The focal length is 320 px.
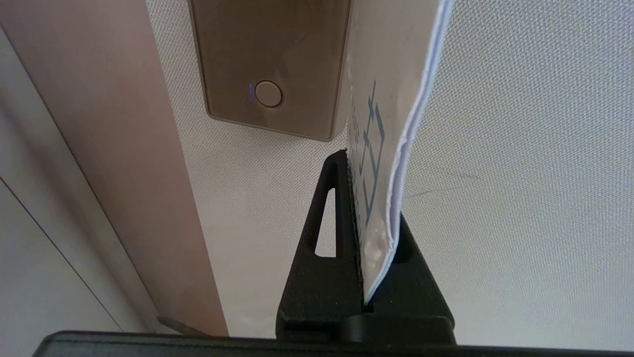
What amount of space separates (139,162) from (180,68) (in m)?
0.332

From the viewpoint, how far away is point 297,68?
0.149 meters

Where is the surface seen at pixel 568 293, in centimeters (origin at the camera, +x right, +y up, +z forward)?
(17.7, -8.0, 21.9)

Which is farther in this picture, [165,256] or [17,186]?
[165,256]

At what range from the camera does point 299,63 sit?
14.7 cm

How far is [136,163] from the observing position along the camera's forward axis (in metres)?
0.470

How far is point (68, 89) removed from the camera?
418 mm

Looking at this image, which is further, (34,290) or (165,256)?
(165,256)

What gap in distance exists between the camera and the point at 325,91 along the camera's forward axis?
0.153m

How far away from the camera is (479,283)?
0.775 ft

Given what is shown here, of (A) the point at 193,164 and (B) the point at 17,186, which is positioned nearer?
(A) the point at 193,164

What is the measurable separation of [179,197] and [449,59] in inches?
17.56

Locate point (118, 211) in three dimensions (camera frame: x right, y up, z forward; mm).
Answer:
(-359, -63, 585)

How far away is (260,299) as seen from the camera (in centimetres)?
34.3

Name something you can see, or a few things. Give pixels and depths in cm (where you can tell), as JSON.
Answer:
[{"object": "round button", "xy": [268, 94], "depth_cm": 16.1}, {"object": "sign", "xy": [391, 89]}]

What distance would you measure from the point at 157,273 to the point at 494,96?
75.8cm

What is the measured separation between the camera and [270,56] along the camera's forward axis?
0.148 m

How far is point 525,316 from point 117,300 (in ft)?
2.343
